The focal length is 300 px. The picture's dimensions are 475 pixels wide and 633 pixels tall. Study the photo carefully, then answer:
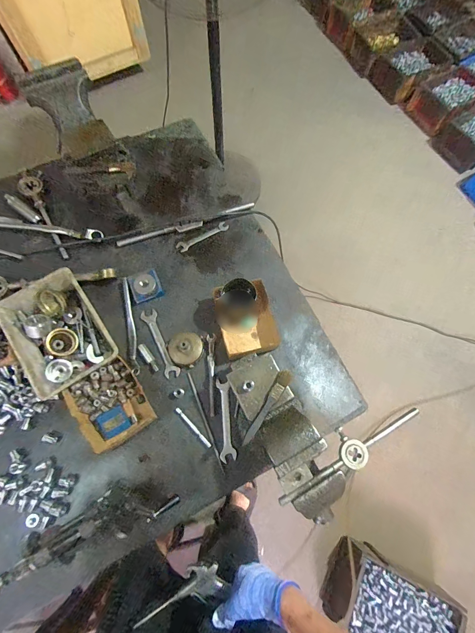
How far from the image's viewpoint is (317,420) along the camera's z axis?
2.174ft

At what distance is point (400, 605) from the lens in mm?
915

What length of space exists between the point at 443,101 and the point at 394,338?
4.729 ft

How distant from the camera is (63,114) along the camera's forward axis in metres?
0.748

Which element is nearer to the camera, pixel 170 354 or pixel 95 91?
pixel 170 354

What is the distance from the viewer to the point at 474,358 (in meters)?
1.308

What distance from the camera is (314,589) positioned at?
1037mm

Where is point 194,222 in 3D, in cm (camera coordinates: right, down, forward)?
(-11.3, -25.3, 80.5)

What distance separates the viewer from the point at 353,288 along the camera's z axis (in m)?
1.562

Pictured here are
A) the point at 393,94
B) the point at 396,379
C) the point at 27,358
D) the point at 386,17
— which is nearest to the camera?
the point at 27,358

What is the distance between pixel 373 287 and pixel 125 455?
4.520 feet

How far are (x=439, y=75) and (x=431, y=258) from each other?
3.686 ft

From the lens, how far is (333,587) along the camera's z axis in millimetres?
1034

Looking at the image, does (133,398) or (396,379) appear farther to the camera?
(396,379)

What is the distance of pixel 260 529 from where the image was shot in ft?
3.711

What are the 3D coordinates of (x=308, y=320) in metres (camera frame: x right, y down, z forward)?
(0.177, 0.011, 0.733)

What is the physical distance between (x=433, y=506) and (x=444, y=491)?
73 millimetres

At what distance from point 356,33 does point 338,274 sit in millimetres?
1557

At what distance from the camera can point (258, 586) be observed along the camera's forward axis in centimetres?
46.7

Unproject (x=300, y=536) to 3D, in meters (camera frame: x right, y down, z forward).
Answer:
(0.233, 0.812, 1.086)

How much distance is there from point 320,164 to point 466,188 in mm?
816

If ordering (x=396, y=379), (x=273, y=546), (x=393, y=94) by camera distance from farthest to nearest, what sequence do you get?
(x=393, y=94) → (x=396, y=379) → (x=273, y=546)

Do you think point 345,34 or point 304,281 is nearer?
point 304,281
